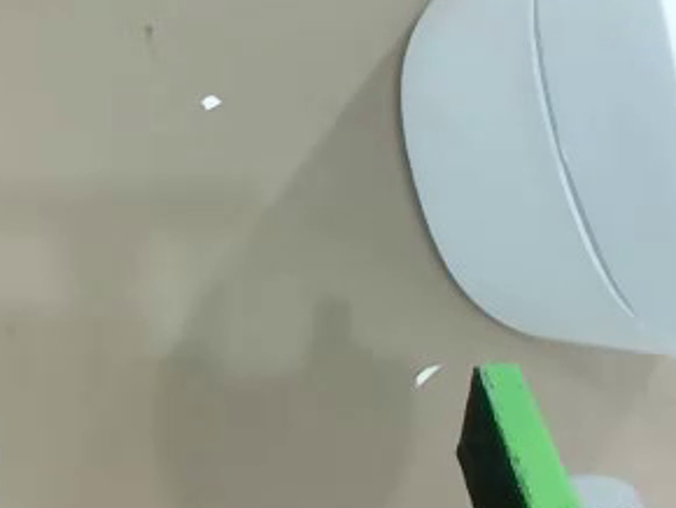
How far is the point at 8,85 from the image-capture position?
0.233 metres

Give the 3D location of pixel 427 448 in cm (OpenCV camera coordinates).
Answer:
(2.9, 6.3, 26.9)

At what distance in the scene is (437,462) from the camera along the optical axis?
0.884 ft

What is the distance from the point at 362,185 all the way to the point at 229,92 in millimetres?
50

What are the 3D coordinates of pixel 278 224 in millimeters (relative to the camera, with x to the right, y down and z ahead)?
(-18, -9, 256)

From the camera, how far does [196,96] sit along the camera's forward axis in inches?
9.79

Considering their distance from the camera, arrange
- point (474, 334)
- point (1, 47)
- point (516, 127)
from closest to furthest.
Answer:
point (516, 127)
point (1, 47)
point (474, 334)

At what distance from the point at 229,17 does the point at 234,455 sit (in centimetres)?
13.4

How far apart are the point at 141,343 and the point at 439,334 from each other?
0.094m

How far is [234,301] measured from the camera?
251 millimetres

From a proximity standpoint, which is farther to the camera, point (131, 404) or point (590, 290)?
point (131, 404)

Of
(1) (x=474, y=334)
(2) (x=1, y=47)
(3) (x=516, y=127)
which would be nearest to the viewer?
(3) (x=516, y=127)

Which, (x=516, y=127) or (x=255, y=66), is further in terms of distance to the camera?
(x=255, y=66)

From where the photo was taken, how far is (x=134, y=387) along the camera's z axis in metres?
0.243

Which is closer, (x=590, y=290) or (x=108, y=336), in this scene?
(x=590, y=290)

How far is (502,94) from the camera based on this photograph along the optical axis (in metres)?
0.204

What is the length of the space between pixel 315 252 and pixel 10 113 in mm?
101

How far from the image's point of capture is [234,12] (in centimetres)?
25.2

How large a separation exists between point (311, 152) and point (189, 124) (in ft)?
0.126

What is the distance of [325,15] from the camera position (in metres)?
0.260

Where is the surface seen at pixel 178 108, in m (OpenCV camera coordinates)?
(-0.048, -0.043, 0.247)

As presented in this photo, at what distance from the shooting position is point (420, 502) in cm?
26.8
